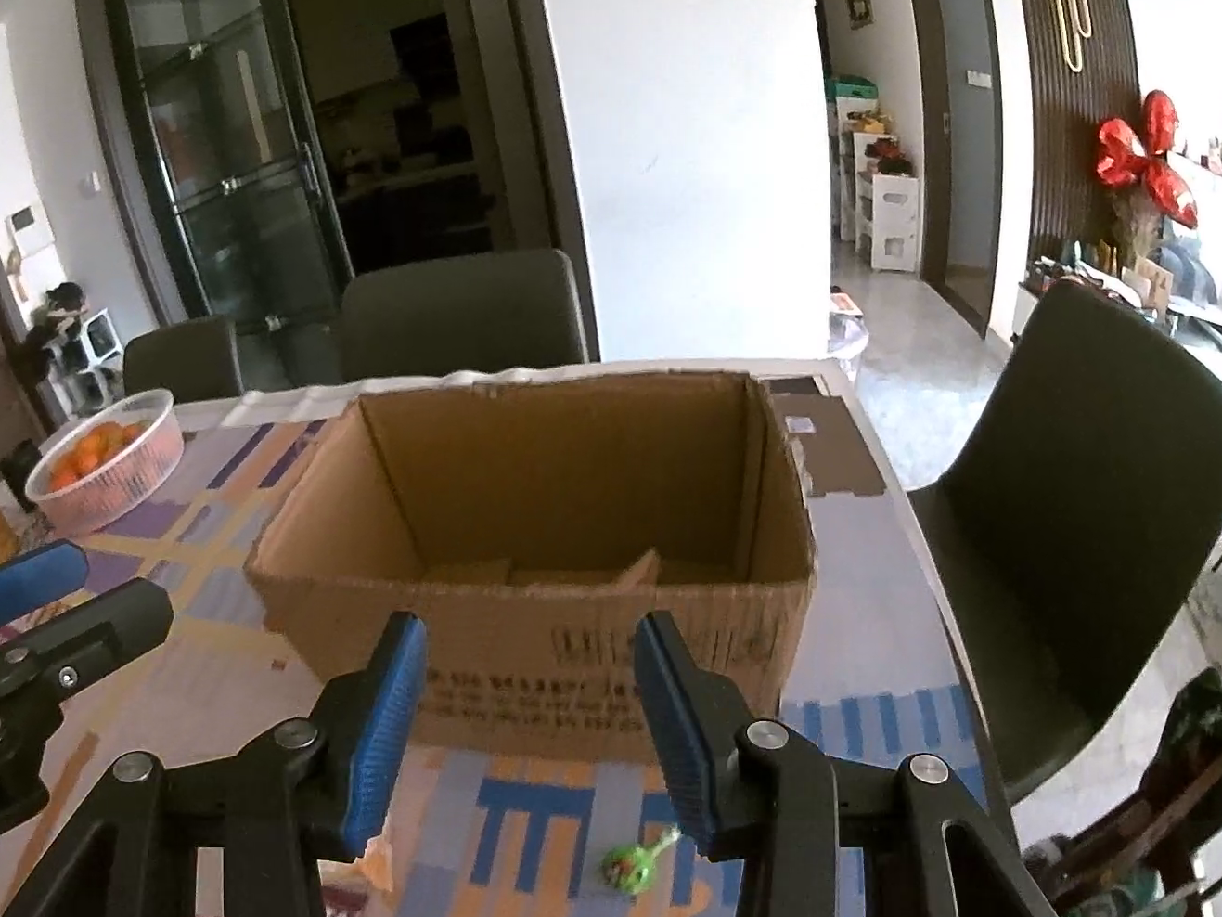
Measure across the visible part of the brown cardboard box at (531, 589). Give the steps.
Physical size: about 19.9 cm
Edge pixels: (520, 384), (541, 756)
Size in the image = sqrt((541 - 520)^2 + (756 - 384)^2) = 373 px
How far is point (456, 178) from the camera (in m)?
3.005
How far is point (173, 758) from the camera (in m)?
0.303
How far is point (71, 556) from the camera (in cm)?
14.7
